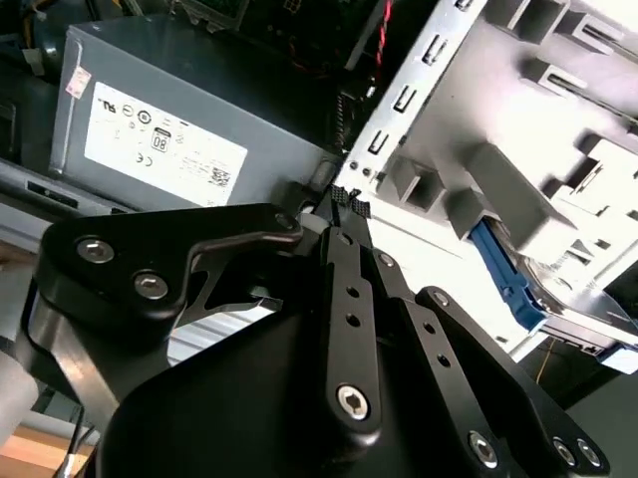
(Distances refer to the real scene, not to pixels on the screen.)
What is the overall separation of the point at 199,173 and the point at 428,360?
0.538ft

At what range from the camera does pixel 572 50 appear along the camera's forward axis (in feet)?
1.00

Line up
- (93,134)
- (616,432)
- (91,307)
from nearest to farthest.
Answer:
(91,307)
(93,134)
(616,432)

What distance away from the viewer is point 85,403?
0.07 metres

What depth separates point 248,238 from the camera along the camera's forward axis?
0.10 m

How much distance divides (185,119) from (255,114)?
3.5cm

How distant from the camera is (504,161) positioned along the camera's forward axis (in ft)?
1.02

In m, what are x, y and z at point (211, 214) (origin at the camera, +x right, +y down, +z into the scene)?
(-0.027, -0.006, 0.100)

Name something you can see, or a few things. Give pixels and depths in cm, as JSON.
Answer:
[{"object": "disk", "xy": [573, 314], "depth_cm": 26.2}, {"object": "power supply", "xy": [160, 130], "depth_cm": 19.7}]

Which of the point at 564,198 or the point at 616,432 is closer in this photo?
the point at 564,198

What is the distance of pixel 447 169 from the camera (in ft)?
1.19

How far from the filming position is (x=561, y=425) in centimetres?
8.6

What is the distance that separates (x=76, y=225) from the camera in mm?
76

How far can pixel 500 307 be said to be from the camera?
45.8 cm

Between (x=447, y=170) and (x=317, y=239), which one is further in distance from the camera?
(x=447, y=170)

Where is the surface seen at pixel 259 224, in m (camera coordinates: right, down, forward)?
(-0.015, -0.003, 0.105)

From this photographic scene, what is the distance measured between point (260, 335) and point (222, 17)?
0.27 meters

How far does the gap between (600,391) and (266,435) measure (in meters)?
2.18
